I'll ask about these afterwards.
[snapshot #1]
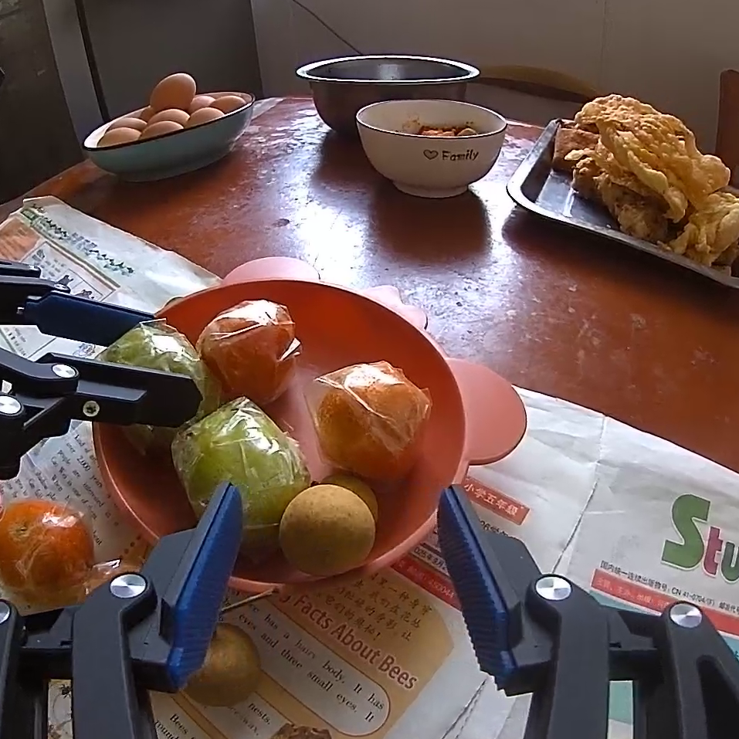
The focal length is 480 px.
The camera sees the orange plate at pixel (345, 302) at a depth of 214 millimetres.
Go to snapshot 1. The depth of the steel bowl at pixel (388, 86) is 355 millimetres.
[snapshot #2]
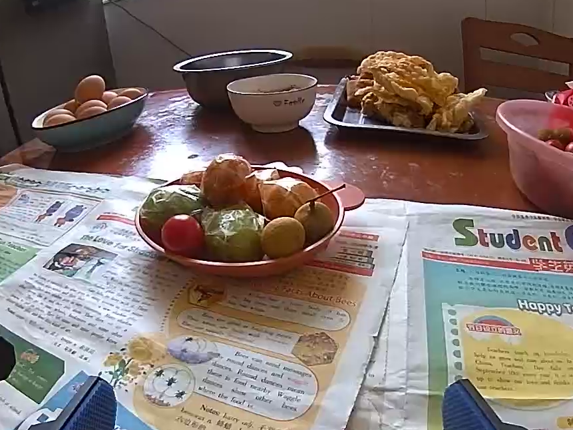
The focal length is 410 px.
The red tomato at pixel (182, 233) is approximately 28 millimetres in width.
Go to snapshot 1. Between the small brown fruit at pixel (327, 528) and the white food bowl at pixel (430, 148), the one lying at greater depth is the white food bowl.
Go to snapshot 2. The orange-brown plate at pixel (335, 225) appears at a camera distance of 263 millimetres.
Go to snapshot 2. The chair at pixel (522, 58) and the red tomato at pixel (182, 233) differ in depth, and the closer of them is the red tomato.
